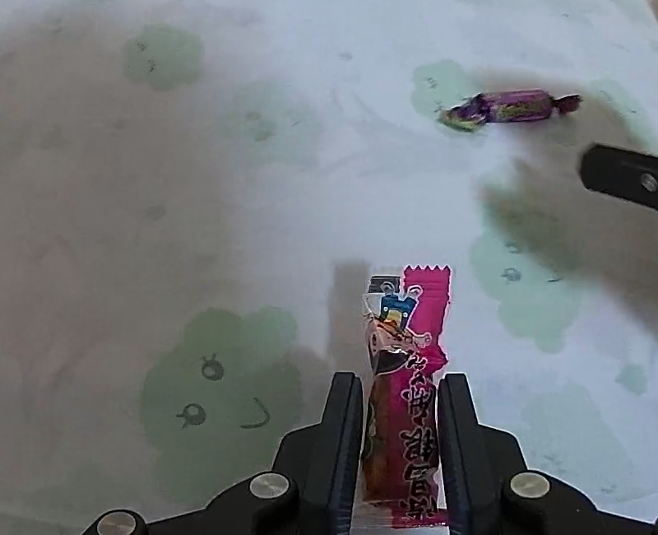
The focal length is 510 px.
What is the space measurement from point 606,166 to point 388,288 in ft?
0.341

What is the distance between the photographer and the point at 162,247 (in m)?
0.170

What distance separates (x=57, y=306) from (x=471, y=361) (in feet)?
0.451

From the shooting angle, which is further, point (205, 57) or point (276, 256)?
point (205, 57)

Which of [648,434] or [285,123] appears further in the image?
[285,123]

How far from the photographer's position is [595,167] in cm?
16.9

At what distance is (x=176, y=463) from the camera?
0.128 metres

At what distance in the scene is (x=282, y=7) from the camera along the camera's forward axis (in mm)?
284

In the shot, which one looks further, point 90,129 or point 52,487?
point 90,129

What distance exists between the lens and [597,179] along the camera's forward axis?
0.169 m

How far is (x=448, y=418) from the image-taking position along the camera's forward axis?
0.316 ft

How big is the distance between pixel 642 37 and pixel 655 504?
408mm

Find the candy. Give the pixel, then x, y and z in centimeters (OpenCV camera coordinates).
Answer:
(510, 108), at (8.9, -8.0, 23.3)

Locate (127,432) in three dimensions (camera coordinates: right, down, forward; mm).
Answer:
(-59, 46, 131)

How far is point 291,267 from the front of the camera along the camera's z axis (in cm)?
17.1

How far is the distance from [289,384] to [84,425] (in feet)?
0.207

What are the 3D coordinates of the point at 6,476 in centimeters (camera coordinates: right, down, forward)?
(-9.6, 6.0, 11.7)

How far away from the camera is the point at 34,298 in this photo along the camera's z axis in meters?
0.152

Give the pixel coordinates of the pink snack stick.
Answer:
(404, 399)
